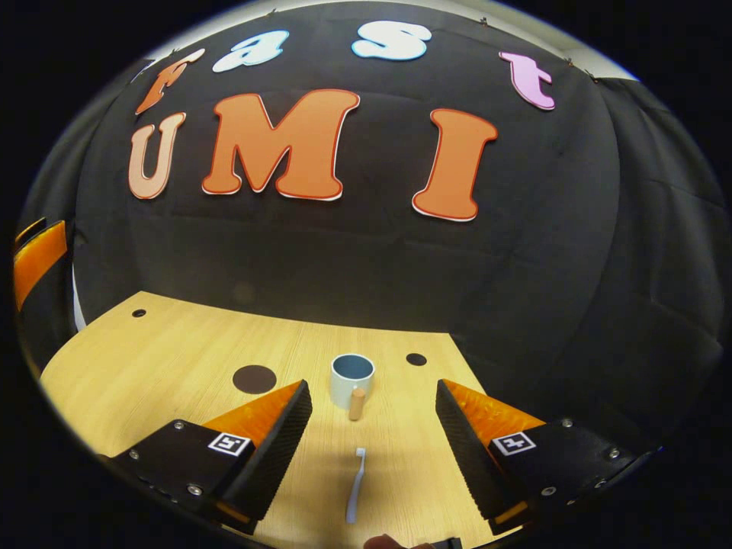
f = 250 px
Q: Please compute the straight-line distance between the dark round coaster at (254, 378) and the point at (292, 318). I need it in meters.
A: 0.266
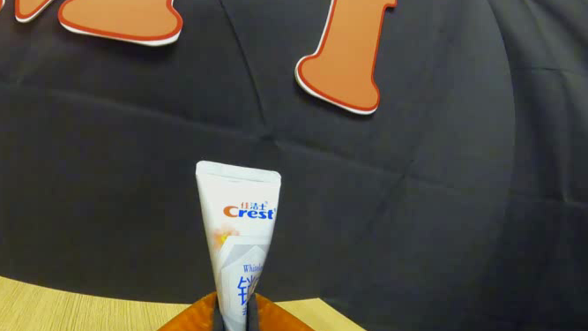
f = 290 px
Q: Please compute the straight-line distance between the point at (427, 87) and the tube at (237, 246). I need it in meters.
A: 0.591
